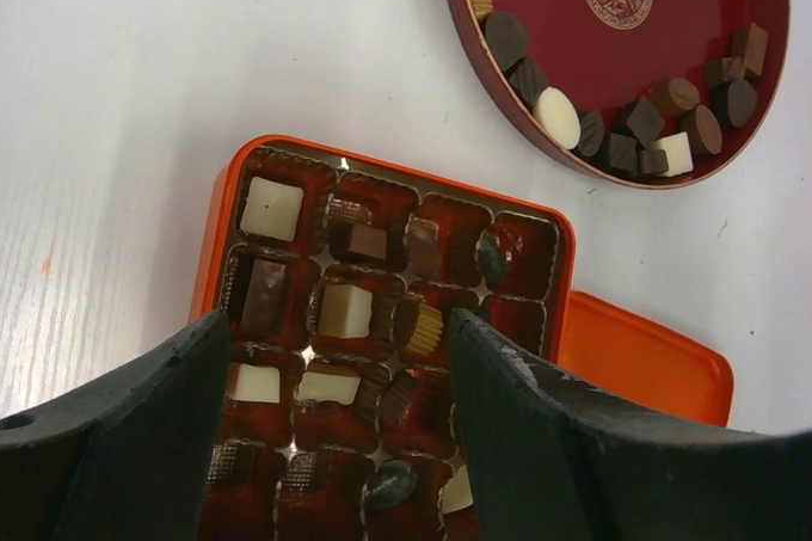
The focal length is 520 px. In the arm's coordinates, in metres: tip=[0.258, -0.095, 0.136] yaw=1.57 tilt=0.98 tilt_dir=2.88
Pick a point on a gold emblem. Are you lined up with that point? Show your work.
Gold emblem: pixel (615, 4)
Where the gripper would land if it went straight down: (265, 306)
Offset right in the image ≈ 0.250 m
Offset up in the image ≈ 0.202 m
Image right, in the arm's axes = (cos(yaw), sin(yaw)) = (cos(1.57), sin(1.57)) = (0.001, 1.000)
Image up, in the arm's axes = (-sin(yaw), cos(yaw)) = (-1.000, 0.001)
Move = offset right × image right + offset up × image up = 0.250 × (0.001, 1.000) + 0.202 × (-1.000, 0.001) = (-0.202, 0.250) m
New position = tip + move = (0.258, -0.095) + (-0.202, 0.250) = (0.056, 0.155) m
Distance to move = √((-0.202)² + 0.250²) = 0.321 m
Lined up (within 0.02 m)? 0.321 ≥ 0.02, so no
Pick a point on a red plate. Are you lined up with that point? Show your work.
Red plate: pixel (604, 54)
Where the gripper would land if it went straight down: (265, 306)
Offset right in the image ≈ 0.239 m
Offset up in the image ≈ 0.165 m
Image right, in the arm's axes = (cos(yaw), sin(yaw)) = (cos(1.57), sin(1.57)) = (0.001, 1.000)
Image up, in the arm's axes = (-sin(yaw), cos(yaw)) = (-1.000, 0.001)
Move = offset right × image right + offset up × image up = 0.239 × (0.001, 1.000) + 0.165 × (-1.000, 0.001) = (-0.165, 0.239) m
New position = tip + move = (0.258, -0.095) + (-0.165, 0.239) = (0.093, 0.144) m
Distance to move = √((-0.165)² + 0.239²) = 0.290 m
Lined up (within 0.02 m)? 0.290 ≥ 0.02, so no
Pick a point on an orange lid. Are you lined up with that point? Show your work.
Orange lid: pixel (621, 352)
Where the gripper would land if it went straight down: (265, 306)
Offset right in the image ≈ 0.255 m
Offset up in the image ≈ -0.040 m
Image right, in the arm's axes = (cos(yaw), sin(yaw)) = (cos(1.57), sin(1.57)) = (0.001, 1.000)
Image up, in the arm's axes = (-sin(yaw), cos(yaw)) = (-1.000, 0.001)
Move = offset right × image right + offset up × image up = 0.255 × (0.001, 1.000) + (-0.040) × (-1.000, 0.001) = (0.040, 0.255) m
New position = tip + move = (0.258, -0.095) + (0.040, 0.255) = (0.298, 0.160) m
Distance to move = √(0.040² + 0.255²) = 0.258 m
Lined up (within 0.02 m)? 0.258 ≥ 0.02, so no
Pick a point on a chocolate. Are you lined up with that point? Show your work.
Chocolate: pixel (734, 96)
Where the gripper would land if it went straight down: (265, 306)
Offset right in the image ≈ 0.350 m
Offset up in the image ≈ 0.144 m
Image right, in the arm's axes = (cos(yaw), sin(yaw)) = (cos(1.57), sin(1.57)) = (0.001, 1.000)
Image up, in the arm's axes = (-sin(yaw), cos(yaw)) = (-1.000, 0.001)
Move = offset right × image right + offset up × image up = 0.350 × (0.001, 1.000) + 0.144 × (-1.000, 0.001) = (-0.144, 0.350) m
New position = tip + move = (0.258, -0.095) + (-0.144, 0.350) = (0.114, 0.255) m
Distance to move = √((-0.144)² + 0.350²) = 0.378 m
Lined up (within 0.02 m)? 0.378 ≥ 0.02, so no
